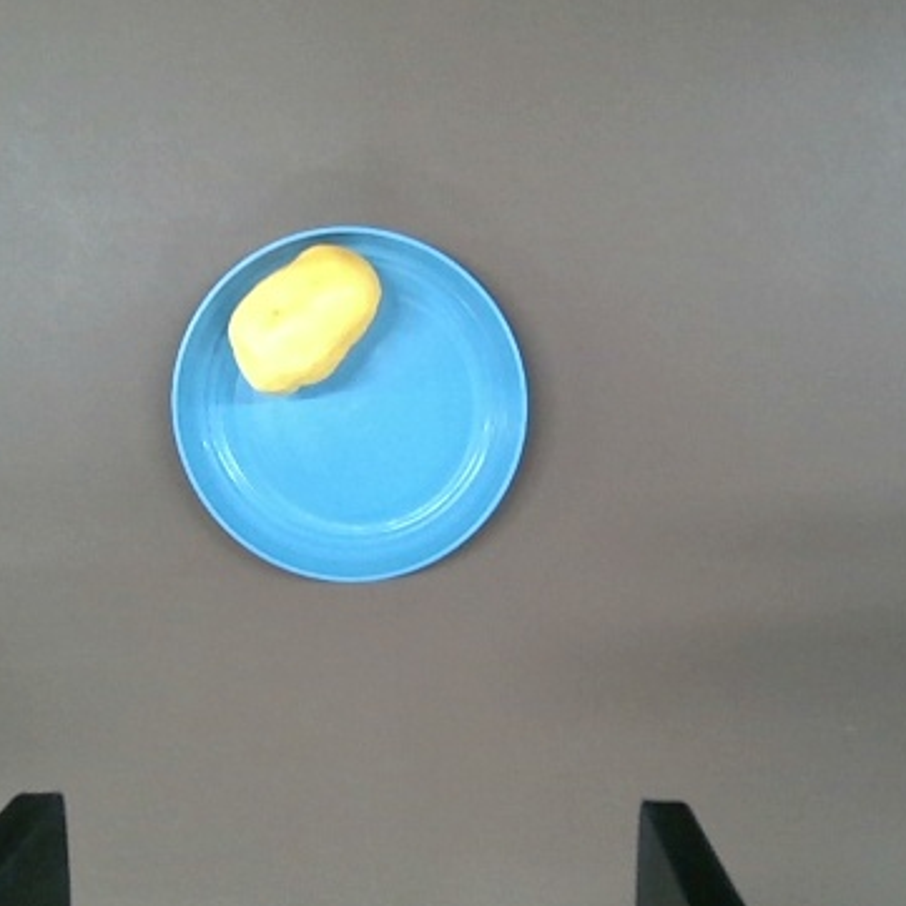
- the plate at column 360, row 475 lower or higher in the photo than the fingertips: higher
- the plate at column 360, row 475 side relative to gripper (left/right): left
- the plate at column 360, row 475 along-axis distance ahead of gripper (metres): 0.405
